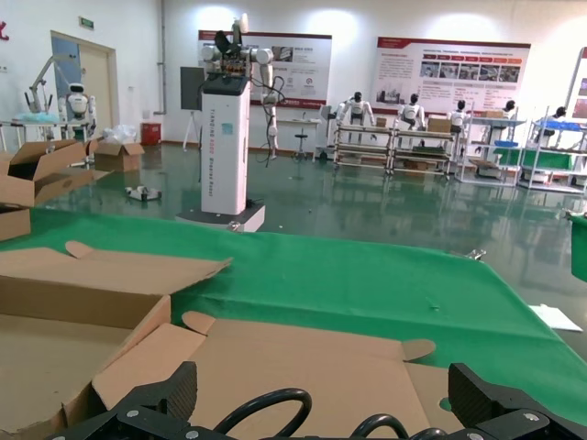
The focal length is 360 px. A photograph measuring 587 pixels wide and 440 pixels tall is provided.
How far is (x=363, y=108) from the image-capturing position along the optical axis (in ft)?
21.426

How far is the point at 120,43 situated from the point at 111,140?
2.029m

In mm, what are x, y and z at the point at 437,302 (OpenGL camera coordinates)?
(225, -127, -569)

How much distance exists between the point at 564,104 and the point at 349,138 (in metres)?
3.572

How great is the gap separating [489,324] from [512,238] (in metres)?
3.652

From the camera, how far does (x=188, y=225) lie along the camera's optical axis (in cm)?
82.7

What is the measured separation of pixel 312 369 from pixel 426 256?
44.3 centimetres

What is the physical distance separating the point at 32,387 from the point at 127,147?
578.6cm

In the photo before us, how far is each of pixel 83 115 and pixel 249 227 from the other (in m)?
4.183

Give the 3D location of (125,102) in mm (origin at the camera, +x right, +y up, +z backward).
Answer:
(-3090, 2179, -6473)

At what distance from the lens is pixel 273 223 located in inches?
142.52

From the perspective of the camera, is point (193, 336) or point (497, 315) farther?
point (497, 315)

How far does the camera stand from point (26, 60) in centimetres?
485.7

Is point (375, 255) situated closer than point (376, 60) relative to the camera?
Yes

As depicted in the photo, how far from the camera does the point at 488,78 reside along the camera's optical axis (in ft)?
20.016

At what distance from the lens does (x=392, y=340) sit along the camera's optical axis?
46.3 cm

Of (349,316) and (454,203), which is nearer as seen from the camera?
(349,316)

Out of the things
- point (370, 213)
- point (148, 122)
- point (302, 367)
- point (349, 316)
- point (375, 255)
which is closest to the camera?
point (302, 367)

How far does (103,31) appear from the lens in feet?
19.190

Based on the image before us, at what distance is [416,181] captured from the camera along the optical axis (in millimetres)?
5963

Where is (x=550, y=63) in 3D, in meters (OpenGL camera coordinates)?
(4.225, 2.626, -5.878)

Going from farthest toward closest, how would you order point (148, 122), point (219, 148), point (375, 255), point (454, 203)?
point (148, 122)
point (454, 203)
point (219, 148)
point (375, 255)

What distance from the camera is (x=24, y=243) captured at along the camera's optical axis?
26.79 inches
